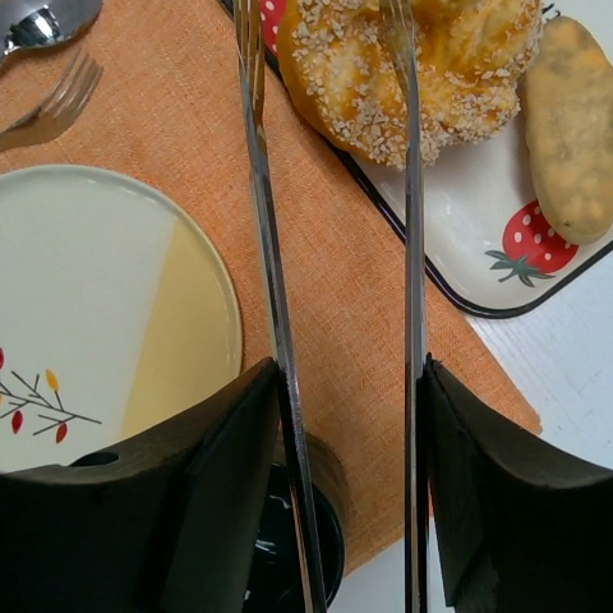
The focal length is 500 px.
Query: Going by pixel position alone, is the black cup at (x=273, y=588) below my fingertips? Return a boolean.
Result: True.
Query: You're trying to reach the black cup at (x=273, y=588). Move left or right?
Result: Left, as far as I can tell.
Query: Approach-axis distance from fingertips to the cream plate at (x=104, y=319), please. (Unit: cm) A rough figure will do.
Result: 11 centimetres or so.
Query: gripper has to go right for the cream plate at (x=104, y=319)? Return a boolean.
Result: False
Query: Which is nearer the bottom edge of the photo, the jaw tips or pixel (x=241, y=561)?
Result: Pixel (x=241, y=561) is nearer the bottom of the photo than the jaw tips.
